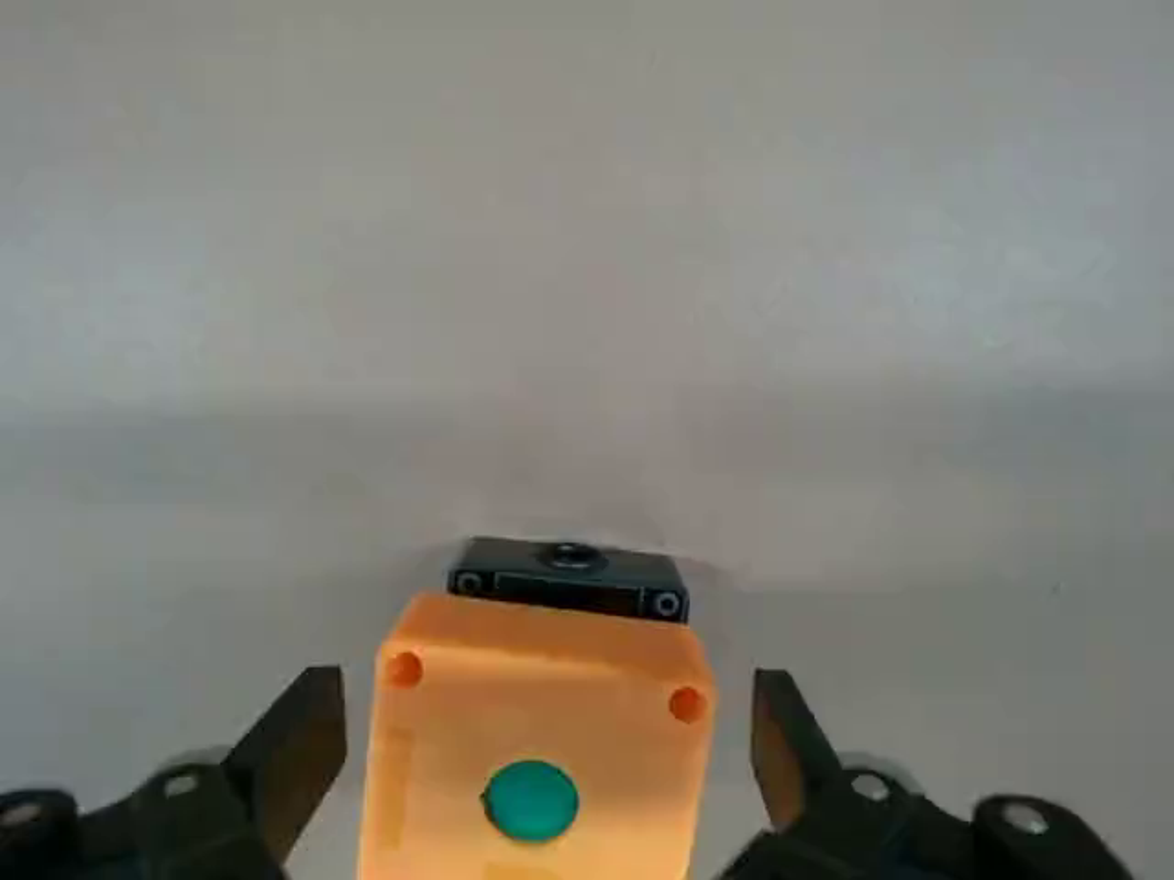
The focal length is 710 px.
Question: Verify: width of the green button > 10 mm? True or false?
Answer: true

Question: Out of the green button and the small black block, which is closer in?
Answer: the green button

